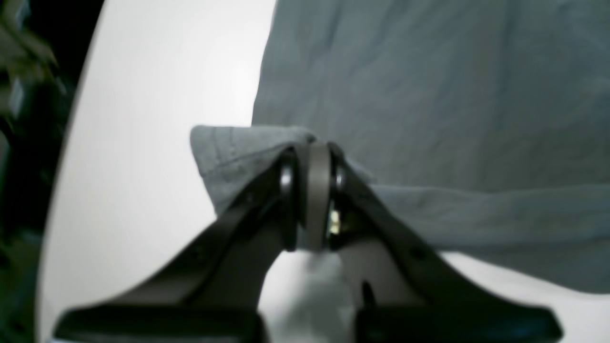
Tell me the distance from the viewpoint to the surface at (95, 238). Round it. It's 0.24 metres away.
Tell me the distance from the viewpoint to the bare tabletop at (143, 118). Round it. It's 0.26 metres away.
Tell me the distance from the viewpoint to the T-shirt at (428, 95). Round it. It's 0.21 metres away.
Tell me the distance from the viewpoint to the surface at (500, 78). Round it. It's 0.20 metres away.
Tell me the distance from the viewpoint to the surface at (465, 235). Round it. It's 0.16 metres away.
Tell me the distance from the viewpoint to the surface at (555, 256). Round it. It's 0.16 metres away.
